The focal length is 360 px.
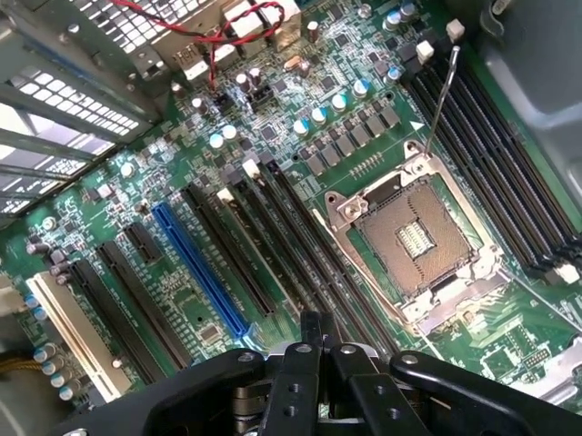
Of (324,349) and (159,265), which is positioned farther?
(159,265)

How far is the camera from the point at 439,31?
8.32 inches

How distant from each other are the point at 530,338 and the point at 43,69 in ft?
0.91

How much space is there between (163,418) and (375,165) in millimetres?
173

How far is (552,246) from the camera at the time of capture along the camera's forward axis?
0.683 ft

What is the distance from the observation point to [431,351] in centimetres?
21.4

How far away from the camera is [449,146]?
0.678 ft

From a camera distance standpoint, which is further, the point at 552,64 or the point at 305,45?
the point at 305,45

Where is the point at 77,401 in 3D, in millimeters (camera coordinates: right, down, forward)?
(-132, 111, 219)

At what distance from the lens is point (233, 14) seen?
0.18 m

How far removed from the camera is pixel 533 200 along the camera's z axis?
0.682 ft

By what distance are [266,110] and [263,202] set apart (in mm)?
55

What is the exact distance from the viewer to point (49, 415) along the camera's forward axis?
8.22 inches

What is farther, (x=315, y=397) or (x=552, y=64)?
(x=552, y=64)

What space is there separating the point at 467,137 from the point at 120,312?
0.23m

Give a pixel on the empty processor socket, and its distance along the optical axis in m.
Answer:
[418, 237], 0.213 m

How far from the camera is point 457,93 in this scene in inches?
8.14

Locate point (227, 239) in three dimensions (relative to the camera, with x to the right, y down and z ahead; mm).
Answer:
(-37, 10, 210)
